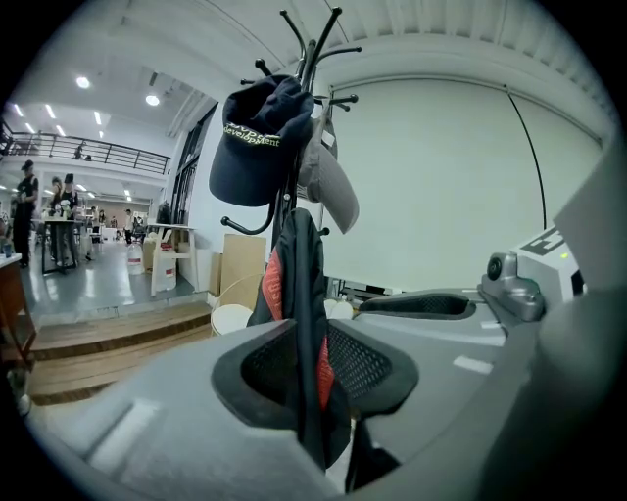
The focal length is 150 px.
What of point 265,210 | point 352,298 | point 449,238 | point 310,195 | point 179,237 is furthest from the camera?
point 179,237

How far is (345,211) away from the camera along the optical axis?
0.723 feet

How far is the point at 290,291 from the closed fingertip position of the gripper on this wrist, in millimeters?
48

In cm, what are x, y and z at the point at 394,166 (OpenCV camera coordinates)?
(56.3, -56.3, 87.6)

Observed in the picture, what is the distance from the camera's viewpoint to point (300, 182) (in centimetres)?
24.4

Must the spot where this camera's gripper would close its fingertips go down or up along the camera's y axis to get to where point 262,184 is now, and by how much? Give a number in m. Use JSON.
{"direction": "up", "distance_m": 0.153}

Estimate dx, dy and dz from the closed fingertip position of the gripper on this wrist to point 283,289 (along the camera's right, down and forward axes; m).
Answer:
(-0.038, -0.011, 0.036)

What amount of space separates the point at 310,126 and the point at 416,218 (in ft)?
2.950

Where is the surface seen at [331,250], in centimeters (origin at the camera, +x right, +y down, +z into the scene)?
(13.7, 1.7, 109.0)

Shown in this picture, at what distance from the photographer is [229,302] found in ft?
4.293

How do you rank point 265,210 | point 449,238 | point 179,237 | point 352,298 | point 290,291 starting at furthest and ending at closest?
point 179,237 > point 352,298 > point 265,210 > point 449,238 > point 290,291

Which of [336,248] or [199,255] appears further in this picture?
[199,255]

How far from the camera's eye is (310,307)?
0.142 meters

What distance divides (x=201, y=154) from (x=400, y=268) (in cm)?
313.8

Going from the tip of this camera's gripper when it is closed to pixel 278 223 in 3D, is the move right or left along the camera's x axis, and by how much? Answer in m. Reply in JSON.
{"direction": "left", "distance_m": 0.073}

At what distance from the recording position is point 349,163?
3.368 ft

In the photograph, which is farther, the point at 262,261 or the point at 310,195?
the point at 262,261

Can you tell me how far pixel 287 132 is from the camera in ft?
0.604

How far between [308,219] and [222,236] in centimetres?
162.7

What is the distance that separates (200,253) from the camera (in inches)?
57.17

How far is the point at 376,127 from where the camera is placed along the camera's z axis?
0.916m

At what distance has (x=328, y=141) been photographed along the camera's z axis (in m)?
0.258

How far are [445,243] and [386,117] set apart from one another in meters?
1.041

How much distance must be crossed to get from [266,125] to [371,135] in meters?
1.140

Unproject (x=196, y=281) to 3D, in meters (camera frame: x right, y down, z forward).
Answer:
(-1.339, 0.388, 1.418)

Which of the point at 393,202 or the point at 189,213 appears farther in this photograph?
the point at 189,213

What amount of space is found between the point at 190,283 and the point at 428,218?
2507 mm
